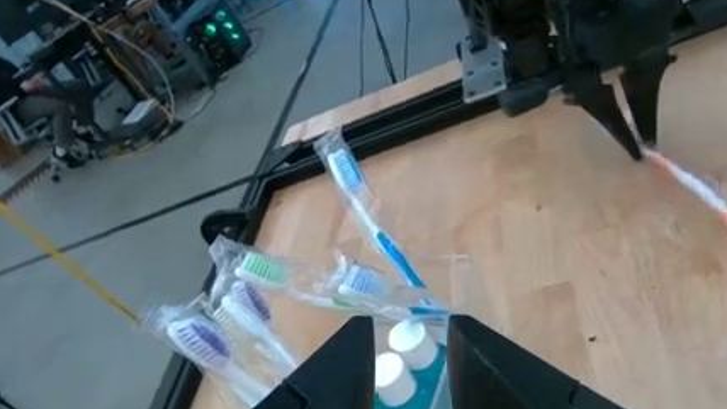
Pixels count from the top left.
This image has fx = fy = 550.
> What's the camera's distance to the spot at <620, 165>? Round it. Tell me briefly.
19 inches or so.
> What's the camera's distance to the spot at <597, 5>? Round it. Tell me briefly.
16 inches or so.
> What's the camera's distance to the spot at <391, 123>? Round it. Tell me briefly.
28 inches or so.
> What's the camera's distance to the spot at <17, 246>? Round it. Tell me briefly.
151 inches or so.
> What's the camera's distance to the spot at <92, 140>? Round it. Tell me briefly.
180 inches or so.
